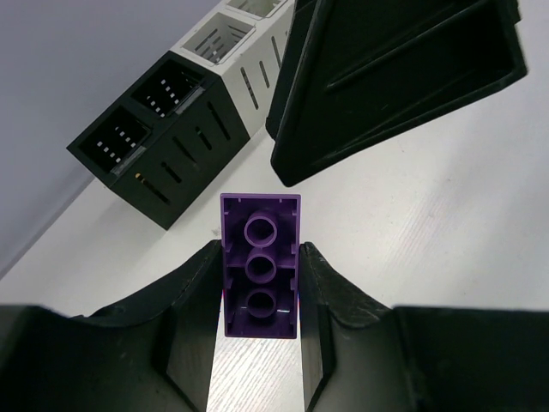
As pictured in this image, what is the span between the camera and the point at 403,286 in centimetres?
37.4

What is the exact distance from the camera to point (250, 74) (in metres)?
0.443

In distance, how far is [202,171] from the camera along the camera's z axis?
1.547 feet

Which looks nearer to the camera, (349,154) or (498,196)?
(349,154)

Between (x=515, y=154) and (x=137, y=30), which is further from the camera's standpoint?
(x=137, y=30)

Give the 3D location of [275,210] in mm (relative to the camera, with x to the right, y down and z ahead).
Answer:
(2, 0, 138)

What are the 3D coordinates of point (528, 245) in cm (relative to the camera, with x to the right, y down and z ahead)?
(28.0, 3.7, 36.0)

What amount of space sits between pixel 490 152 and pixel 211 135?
357 millimetres

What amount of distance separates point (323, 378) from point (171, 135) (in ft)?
1.231

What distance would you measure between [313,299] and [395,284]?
1.065 feet

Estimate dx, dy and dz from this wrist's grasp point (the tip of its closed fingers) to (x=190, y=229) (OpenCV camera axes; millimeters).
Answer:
(-110, 9, 326)

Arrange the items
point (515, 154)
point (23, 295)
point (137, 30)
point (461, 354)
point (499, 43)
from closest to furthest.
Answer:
point (461, 354) → point (499, 43) → point (515, 154) → point (23, 295) → point (137, 30)

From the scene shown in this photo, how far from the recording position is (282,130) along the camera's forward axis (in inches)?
4.47

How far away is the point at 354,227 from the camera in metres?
0.418

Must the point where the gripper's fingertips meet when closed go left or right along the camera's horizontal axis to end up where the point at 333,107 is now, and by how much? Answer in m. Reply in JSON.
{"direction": "right", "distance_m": 0.026}

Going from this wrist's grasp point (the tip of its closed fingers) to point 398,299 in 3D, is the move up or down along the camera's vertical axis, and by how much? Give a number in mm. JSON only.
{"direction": "down", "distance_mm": 80}

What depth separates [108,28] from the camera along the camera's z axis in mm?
503

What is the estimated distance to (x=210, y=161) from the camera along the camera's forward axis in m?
0.474

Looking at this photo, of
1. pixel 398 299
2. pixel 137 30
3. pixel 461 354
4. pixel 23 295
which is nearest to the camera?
pixel 461 354

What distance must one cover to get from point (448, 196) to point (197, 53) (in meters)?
0.385

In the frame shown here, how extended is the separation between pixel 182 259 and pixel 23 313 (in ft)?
1.437

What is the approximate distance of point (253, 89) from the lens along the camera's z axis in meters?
0.464

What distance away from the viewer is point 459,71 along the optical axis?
103 mm

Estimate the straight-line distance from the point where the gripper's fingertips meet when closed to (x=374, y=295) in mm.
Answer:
271

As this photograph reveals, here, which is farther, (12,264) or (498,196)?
(12,264)

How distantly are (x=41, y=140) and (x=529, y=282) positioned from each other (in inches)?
26.26

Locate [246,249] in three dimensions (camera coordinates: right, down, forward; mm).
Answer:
(-11, 16, 144)
